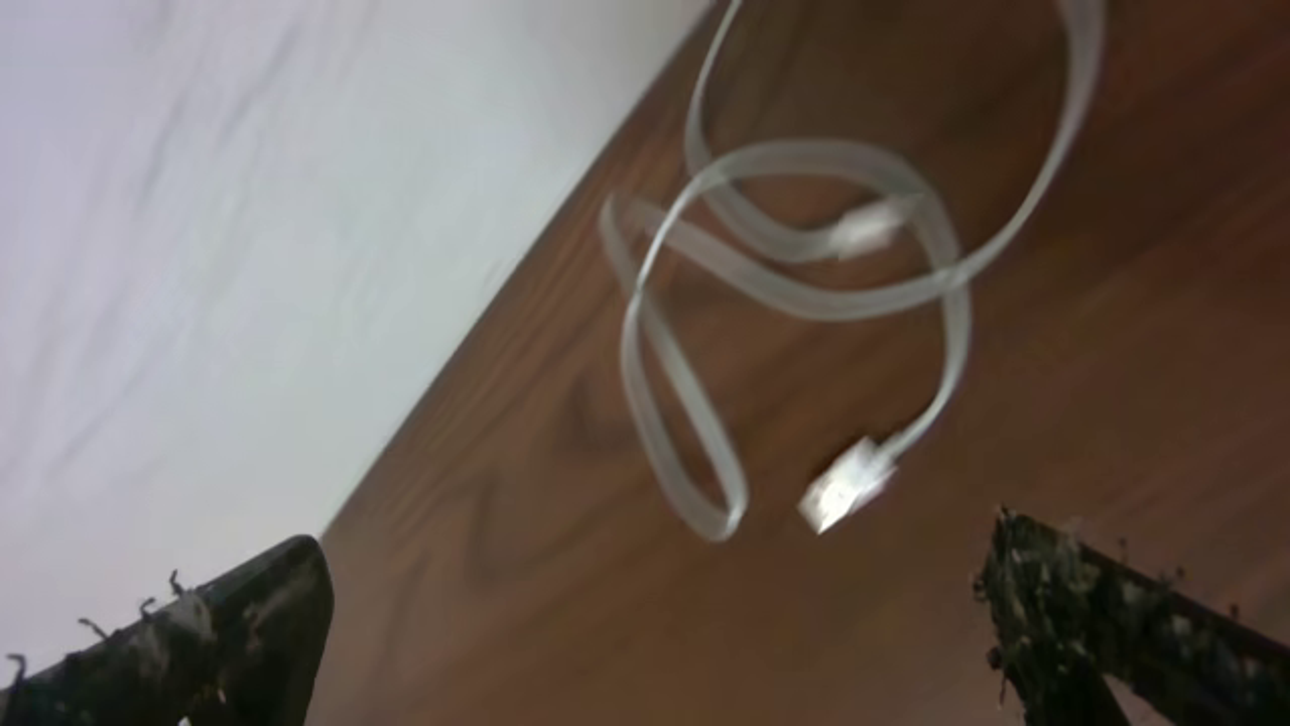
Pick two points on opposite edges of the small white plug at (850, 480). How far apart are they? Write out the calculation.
Actual size ≈ 3.3 cm
Edges: (805, 515), (885, 454)
Size in pixels = √((885 − 805)² + (515 − 454)²) = 101 px
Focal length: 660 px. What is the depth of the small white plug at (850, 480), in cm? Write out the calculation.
Distance from the camera = focal length × actual size / size in pixels = 660 × 3.3 / 101 = 21.6 cm
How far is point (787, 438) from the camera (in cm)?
22.1
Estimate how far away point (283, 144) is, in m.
0.20
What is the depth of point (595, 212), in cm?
27.5
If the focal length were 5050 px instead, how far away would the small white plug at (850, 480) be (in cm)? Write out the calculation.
Distance from the camera = focal length × actual size / size in pixels = 5050 × 3.3 / 101 = 165.0 cm
